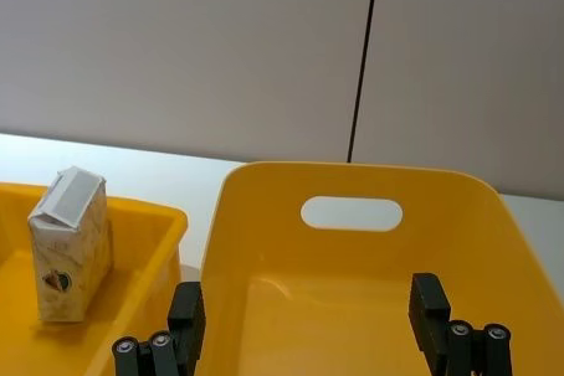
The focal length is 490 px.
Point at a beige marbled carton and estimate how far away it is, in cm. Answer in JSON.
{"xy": [72, 245], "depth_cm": 31.3}
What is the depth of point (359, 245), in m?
0.391
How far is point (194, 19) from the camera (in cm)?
44.1
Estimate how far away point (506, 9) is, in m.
0.387
